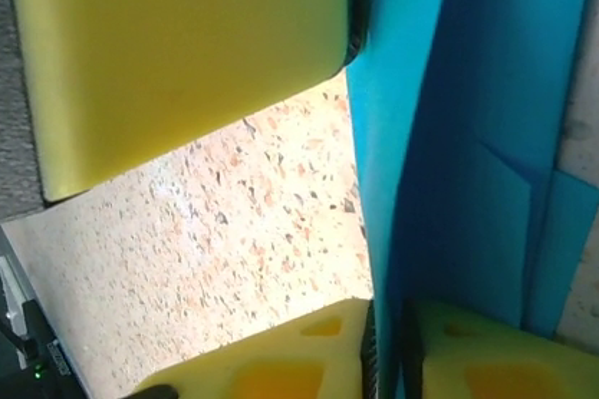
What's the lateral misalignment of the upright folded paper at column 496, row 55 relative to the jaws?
13 mm right.
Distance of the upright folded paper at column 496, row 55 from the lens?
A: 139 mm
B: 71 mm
B: 71 mm
